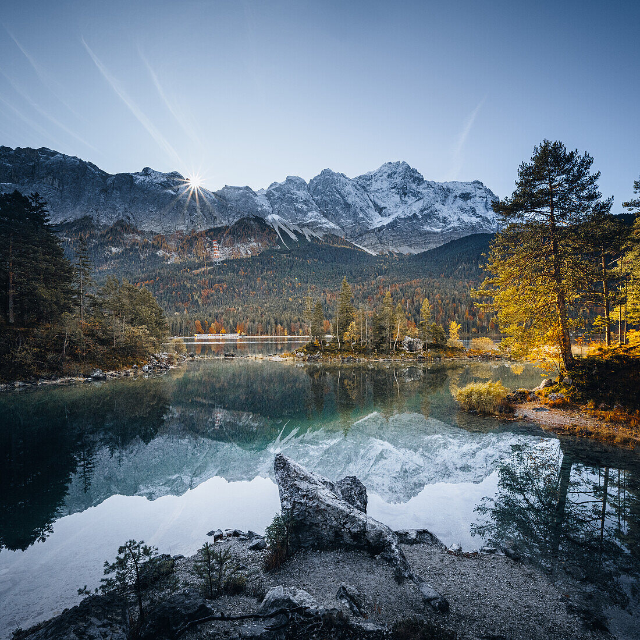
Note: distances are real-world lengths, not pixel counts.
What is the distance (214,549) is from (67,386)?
119 ft

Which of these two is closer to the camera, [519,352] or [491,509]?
[491,509]

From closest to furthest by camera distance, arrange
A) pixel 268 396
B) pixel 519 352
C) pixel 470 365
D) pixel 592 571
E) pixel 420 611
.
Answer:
pixel 420 611 < pixel 592 571 < pixel 519 352 < pixel 268 396 < pixel 470 365

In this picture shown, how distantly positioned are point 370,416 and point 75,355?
132ft

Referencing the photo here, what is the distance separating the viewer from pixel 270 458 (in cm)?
1547

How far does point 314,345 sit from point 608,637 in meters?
68.5

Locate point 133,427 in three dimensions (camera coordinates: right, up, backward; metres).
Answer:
(-12.51, -7.24, -20.39)

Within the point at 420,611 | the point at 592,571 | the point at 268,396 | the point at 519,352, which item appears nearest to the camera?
the point at 420,611

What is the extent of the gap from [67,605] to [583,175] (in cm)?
2907

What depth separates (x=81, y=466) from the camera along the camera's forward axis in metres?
14.3

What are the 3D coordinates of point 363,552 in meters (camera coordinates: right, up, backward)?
(1.00, -5.29, -6.91)

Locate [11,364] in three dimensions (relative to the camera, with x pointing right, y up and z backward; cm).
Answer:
(-3393, -490, -3347)

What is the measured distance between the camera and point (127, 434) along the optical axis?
62.7 feet

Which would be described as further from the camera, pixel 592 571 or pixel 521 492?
pixel 521 492

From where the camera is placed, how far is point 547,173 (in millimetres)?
19453

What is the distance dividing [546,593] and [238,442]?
1555cm

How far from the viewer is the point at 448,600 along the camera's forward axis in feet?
18.6

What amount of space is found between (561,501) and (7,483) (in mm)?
20661

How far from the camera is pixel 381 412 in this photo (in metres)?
23.7

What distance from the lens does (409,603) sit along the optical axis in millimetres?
5375

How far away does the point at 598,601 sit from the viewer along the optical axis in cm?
585

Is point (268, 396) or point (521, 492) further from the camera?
point (268, 396)

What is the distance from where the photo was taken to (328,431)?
19547 millimetres
